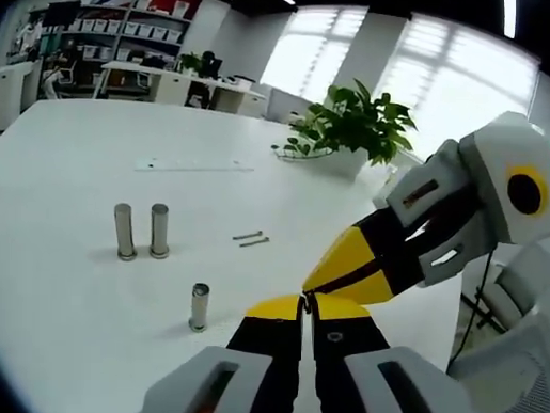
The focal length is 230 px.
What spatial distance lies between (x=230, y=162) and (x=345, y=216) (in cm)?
31.0

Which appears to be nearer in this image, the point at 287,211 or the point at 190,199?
the point at 190,199

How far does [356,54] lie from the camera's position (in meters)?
2.396

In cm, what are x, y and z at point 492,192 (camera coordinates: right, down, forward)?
(12.1, -0.6, 8.3)

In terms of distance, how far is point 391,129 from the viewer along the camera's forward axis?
66.8 cm

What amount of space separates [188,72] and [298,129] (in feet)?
9.039

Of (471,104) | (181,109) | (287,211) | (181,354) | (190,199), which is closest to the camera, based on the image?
(181,354)

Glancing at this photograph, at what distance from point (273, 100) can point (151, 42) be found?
157.67 inches

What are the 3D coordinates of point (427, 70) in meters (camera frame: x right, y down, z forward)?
(1.690, -1.544, 1.787)

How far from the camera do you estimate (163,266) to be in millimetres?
234

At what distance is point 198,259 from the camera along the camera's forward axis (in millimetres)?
264

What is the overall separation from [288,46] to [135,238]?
442.7cm

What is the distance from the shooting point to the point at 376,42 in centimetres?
214.3

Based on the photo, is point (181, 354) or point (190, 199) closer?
point (181, 354)

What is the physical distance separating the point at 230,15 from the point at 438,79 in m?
4.799

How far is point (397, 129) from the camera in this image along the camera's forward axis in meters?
0.687

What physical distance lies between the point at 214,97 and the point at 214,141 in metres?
3.542

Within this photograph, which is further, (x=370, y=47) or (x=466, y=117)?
(x=370, y=47)

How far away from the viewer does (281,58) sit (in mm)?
3601

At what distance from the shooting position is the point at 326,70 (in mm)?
2901

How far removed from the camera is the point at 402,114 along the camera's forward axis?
662 mm

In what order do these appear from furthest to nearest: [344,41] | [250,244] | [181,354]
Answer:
[344,41] → [250,244] → [181,354]

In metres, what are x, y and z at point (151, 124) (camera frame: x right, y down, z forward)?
(-0.384, -0.240, 0.582)
